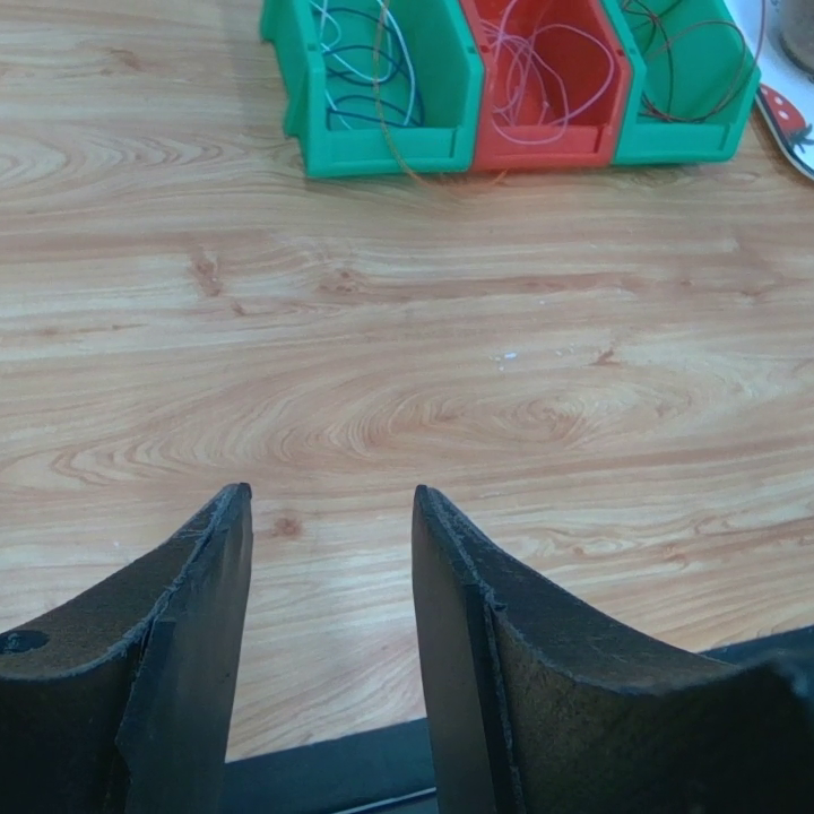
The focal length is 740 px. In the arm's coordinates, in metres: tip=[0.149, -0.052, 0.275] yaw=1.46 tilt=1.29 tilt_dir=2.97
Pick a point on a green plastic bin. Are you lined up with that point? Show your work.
Green plastic bin: pixel (343, 150)
Spot straight below the gripper: (219, 642)
Offset right in the image ≈ 0.054 m
Offset up in the image ≈ 0.310 m
Image right, in the arm's axes = (cos(yaw), sin(yaw)) = (cos(1.46), sin(1.46)) = (0.111, 0.994)
Image up, in the arm's axes = (-sin(yaw), cos(yaw)) = (-0.994, 0.111)
Move = offset right × image right + offset up × image up = 0.054 × (0.111, 0.994) + 0.310 × (-0.994, 0.111) = (-0.302, 0.088) m
Goal = tip + move = (0.149, -0.052) + (-0.302, 0.088) = (-0.153, 0.036) m
Length of the move = √((-0.302)² + 0.088²) = 0.315 m
Lined up (within 0.02 m)? 0.315 ≥ 0.02, so no
